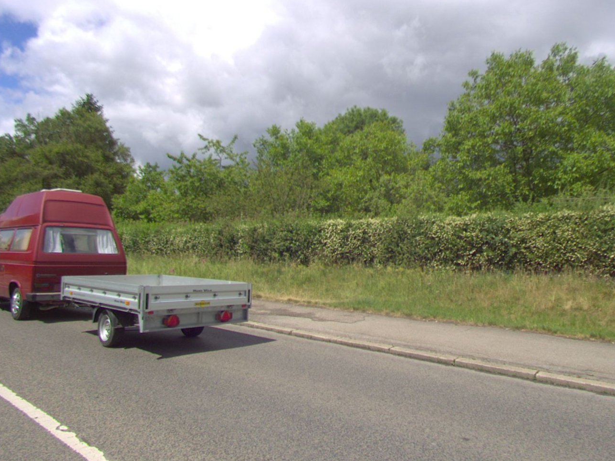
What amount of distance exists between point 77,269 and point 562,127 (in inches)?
610

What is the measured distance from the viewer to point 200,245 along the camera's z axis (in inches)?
799

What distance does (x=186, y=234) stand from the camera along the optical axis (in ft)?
69.1

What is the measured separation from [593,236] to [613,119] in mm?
11287

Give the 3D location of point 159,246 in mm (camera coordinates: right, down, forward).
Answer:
(-6877, 747, 22666)

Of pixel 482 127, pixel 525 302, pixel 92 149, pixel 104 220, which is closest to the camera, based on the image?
pixel 104 220

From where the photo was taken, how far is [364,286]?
13072 millimetres

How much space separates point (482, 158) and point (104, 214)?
497 inches

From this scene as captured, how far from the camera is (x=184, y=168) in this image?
24.3m

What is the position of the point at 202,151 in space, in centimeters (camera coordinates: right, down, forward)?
(-570, -417, 2618)

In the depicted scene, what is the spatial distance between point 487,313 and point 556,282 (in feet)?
6.38

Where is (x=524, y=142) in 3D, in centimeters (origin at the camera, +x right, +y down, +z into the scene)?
(832, -329, 1779)

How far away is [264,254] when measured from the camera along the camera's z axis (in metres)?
17.6

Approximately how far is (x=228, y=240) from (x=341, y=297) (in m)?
7.25

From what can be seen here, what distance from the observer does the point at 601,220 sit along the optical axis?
33.6 ft

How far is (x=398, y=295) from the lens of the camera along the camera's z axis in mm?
12079

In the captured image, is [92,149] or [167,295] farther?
[92,149]

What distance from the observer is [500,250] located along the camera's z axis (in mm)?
11618

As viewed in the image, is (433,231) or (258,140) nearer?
(433,231)

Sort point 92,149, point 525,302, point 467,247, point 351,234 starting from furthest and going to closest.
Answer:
point 92,149, point 351,234, point 467,247, point 525,302

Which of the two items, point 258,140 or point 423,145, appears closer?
point 423,145

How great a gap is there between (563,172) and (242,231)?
458 inches

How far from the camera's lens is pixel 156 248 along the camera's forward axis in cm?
2265
